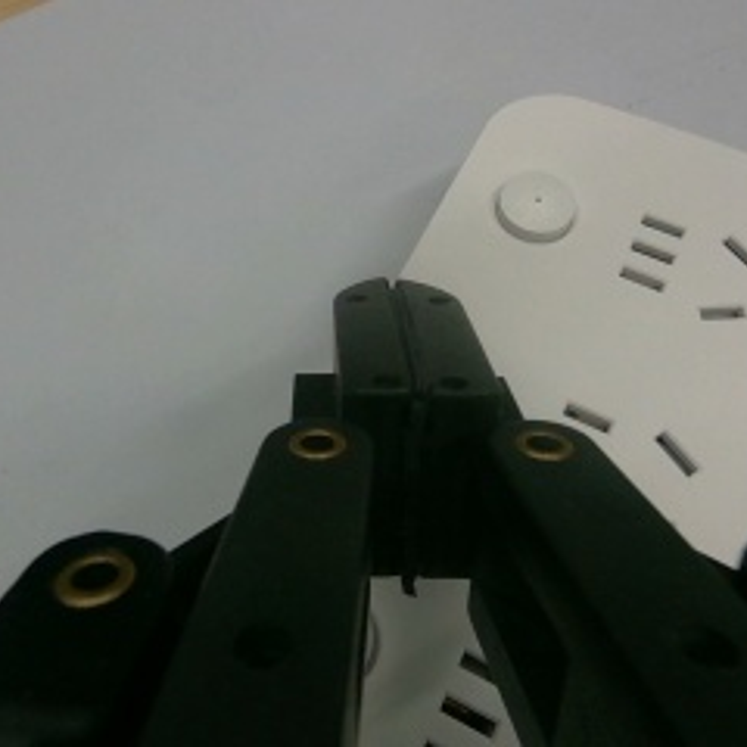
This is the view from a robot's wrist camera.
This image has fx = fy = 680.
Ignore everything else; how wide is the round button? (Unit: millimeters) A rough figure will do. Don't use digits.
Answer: Fifteen millimetres
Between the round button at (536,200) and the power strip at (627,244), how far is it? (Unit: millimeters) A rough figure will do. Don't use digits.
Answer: Nineteen millimetres
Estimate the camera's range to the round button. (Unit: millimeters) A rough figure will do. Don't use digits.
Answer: One hundred twenty-eight millimetres
